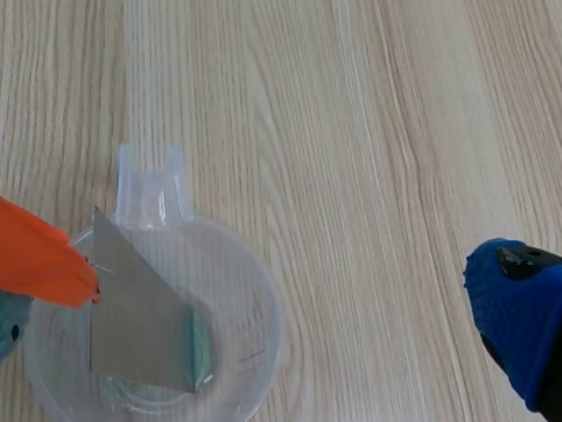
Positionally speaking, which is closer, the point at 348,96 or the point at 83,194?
the point at 83,194

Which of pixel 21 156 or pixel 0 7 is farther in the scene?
pixel 0 7

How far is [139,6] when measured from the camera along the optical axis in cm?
35.3

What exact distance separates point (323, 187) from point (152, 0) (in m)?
0.166

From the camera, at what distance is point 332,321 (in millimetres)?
302

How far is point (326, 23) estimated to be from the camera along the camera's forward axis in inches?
14.99

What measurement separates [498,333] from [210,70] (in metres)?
0.285

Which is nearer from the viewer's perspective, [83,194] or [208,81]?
[83,194]

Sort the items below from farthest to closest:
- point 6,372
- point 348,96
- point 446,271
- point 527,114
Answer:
1. point 527,114
2. point 348,96
3. point 446,271
4. point 6,372

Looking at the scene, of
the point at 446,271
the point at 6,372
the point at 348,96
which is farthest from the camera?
the point at 348,96

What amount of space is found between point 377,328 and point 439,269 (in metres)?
0.058

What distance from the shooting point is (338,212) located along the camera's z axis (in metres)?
0.329

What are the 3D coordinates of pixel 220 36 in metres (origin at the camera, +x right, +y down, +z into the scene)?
(-0.039, -0.114, 0.358)

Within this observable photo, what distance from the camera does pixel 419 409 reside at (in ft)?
0.964

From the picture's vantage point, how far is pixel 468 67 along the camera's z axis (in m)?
0.395

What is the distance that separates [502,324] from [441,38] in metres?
0.344

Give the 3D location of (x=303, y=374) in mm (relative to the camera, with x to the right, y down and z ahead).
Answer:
(12, 90, 288)

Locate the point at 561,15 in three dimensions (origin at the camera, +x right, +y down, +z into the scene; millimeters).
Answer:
(231, -160, 437)

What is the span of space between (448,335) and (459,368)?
0.066ft

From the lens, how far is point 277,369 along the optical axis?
282 millimetres

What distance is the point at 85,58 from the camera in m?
0.331

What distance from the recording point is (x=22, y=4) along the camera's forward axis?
0.336m

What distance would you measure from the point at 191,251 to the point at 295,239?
0.061 meters
